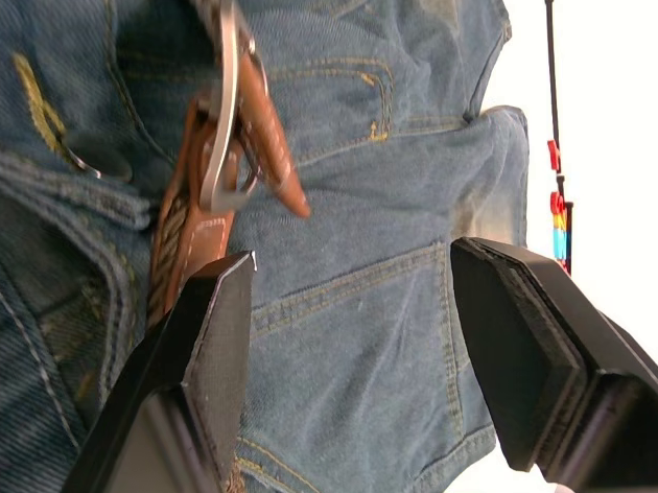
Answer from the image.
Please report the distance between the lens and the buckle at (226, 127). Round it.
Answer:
About 4 inches
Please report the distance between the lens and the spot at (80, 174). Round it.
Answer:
About 4 inches
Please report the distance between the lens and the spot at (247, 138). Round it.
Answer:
About 4 inches
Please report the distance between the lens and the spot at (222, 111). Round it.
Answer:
About 4 inches
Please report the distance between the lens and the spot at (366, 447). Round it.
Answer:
About 9 inches
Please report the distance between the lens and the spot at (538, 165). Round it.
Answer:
About 21 inches
